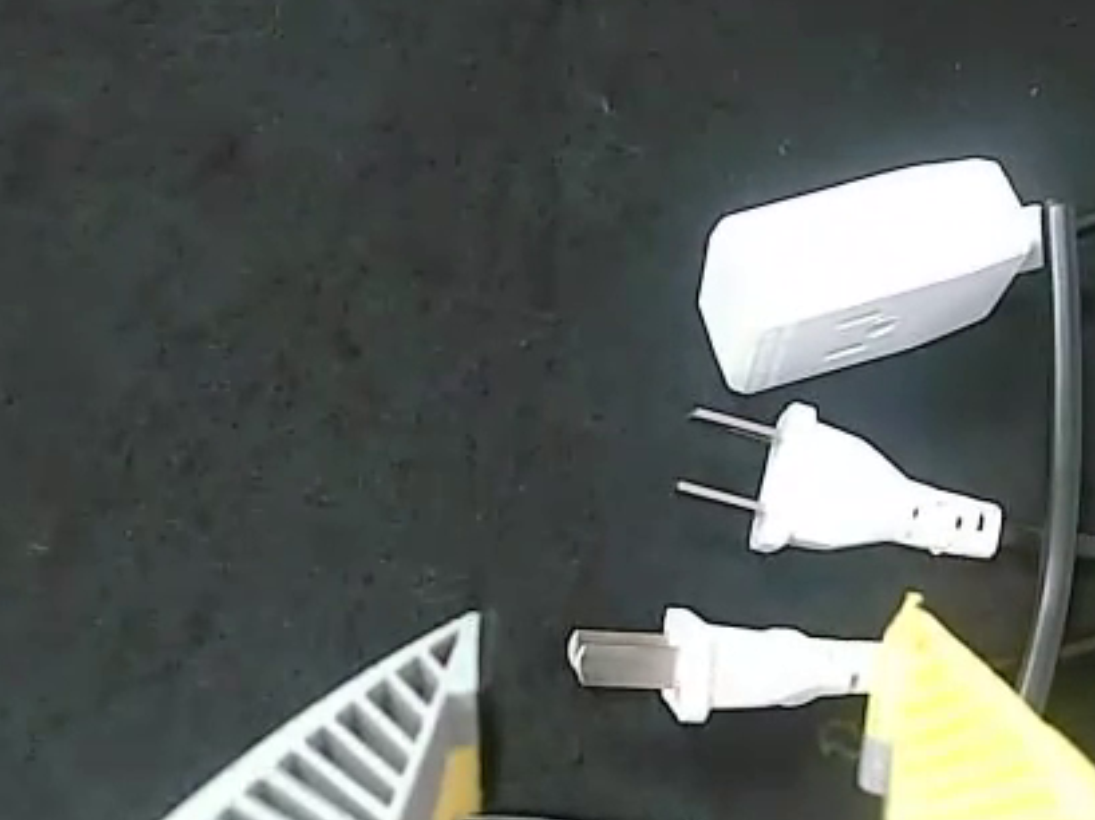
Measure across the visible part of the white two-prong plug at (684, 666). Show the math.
Actual size ≈ 4.4 cm
Endpoints: (568, 646), (853, 695)
Size in pixels = sqrt((853 - 568)^2 + (695 - 646)^2) = 289 px
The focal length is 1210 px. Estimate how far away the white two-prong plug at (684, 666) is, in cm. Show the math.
Distance = focal length * actual size / size in pixels = 1210 * 4.4 / 289 = 18.4 cm
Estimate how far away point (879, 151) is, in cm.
22.6
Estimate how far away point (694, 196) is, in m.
0.224
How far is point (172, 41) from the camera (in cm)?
23.7
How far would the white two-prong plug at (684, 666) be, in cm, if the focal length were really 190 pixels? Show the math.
Distance = focal length * actual size / size in pixels = 190 * 4.4 / 289 = 2.9 cm
